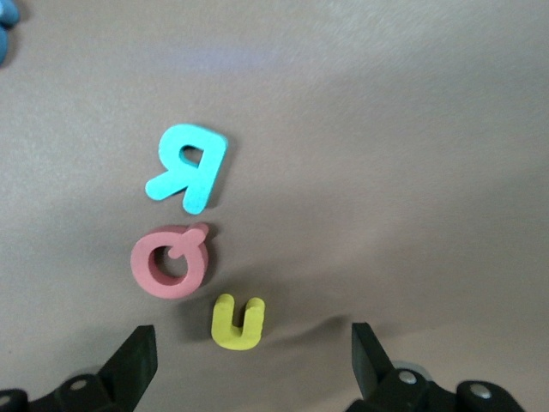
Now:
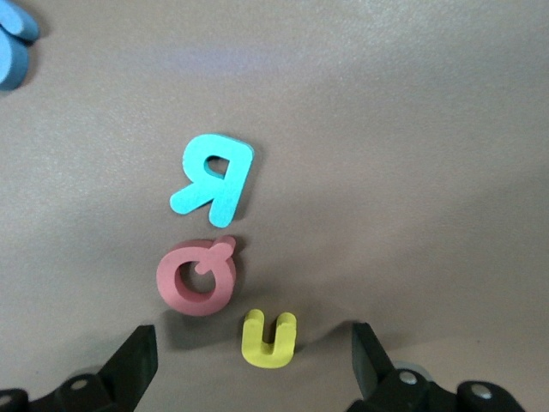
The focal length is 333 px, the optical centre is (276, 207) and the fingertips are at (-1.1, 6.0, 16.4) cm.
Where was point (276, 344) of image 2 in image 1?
[245, 327]
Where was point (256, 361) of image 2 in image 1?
[225, 343]
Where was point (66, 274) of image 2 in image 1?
[41, 255]
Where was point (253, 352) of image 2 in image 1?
[222, 334]
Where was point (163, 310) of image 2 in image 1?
[137, 293]
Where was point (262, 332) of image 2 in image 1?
[231, 316]
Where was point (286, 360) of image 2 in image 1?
[254, 343]
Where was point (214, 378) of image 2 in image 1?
[188, 363]
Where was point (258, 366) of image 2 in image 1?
[227, 348]
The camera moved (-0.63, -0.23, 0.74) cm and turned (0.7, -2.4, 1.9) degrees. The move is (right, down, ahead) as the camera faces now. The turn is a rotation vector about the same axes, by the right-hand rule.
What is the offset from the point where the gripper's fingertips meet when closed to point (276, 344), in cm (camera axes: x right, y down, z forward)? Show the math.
Match in image 1: (245, 327)
Lens distortion: small
Corrected for the turn = (245, 327) rotated by (-0.7, 2.4, -1.9) degrees = (263, 332)
Shift in x = 263 − 276 = -13 px
Pixels from centre = 263 − 276 = -13 px
Depth = (focal length × move right − pixels from centre × move ahead) ÷ shift = (333 × (-0.63) − (-13) × 0.74) ÷ (-13) = (-209.79 − (-9.62)) ÷ (-13) = -200.17 ÷ (-13) = 15.4 cm
Right of the camera = (x − centre x) × depth ÷ focal length = (276 − 276) × 15.4 ÷ 333 = 0.0 cm
Down from the camera = (y − centre y) × depth ÷ focal length = (344 − 207) × 15.4 ÷ 333 = 6.3 cm
From the fingertips = (right, down, depth) − fingertips = (0.0, 6.3, 15.4) − (-1.1, 6.0, 16.4) = (1.1, 0.3, -1.0) cm
Would closing now pinch that exact spot? yes
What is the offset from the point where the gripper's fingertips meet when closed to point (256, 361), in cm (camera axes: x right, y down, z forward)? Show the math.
Match in image 1: (225, 343)
Lens distortion: small
Corrected for the turn = (225, 343) rotated by (-0.7, 2.4, -1.9) degrees = (244, 348)
Shift in y = 348 − 361 = -13 px
Pixels from centre = 348 − 207 = 141 px
Depth = (focal length × move down − pixels from centre × move ahead) ÷ shift = (333 × (-0.23) − 141 × 0.74) ÷ (-13) = (-76.59 − 104.34) ÷ (-13) = -180.93 ÷ (-13) = 13.9 cm
Right of the camera = (x − centre x) × depth ÷ focal length = (256 − 276) × 13.9 ÷ 333 = -0.8 cm
Down from the camera = (y − centre y) × depth ÷ focal length = (361 − 207) × 13.9 ÷ 333 = 6.4 cm
From the fingertips = (right, down, depth) − fingertips = (-0.8, 6.4, 13.9) − (-1.1, 6.0, 16.4) = (0.3, 0.4, -2.5) cm
Would closing now pinch that exact spot? maybe
